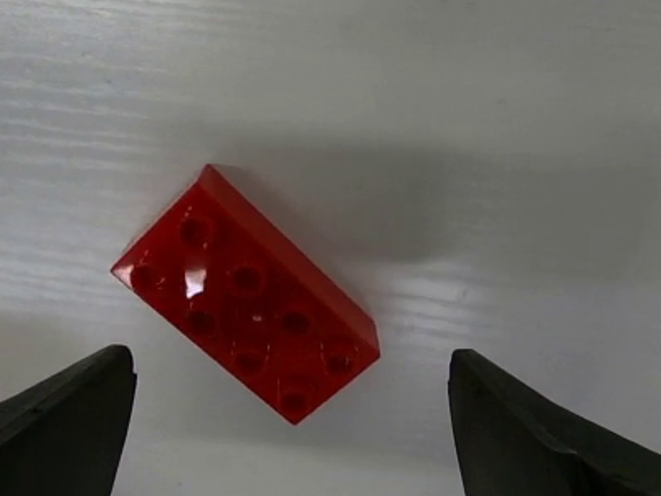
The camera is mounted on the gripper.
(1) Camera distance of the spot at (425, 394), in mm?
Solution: I'd estimate 191 millimetres.
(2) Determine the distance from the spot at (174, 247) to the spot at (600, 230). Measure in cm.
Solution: They're about 11.1 centimetres apart.
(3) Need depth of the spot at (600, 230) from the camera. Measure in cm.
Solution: Its depth is about 17.4 centimetres.
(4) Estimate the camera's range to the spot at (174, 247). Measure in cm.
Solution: That's 14.8 centimetres.
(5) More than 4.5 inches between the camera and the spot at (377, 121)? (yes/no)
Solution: Yes.
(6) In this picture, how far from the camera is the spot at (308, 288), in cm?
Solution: It's 15.5 centimetres away.
